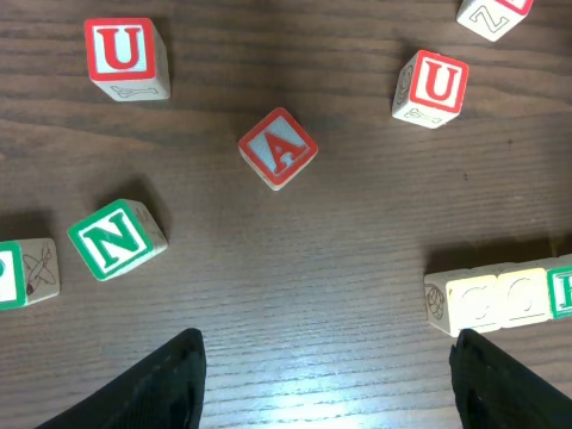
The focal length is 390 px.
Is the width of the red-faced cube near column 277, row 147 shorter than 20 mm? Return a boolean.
False
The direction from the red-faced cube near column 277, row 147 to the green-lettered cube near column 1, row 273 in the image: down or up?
Down.
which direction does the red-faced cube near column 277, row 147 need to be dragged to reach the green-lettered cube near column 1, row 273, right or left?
Left.
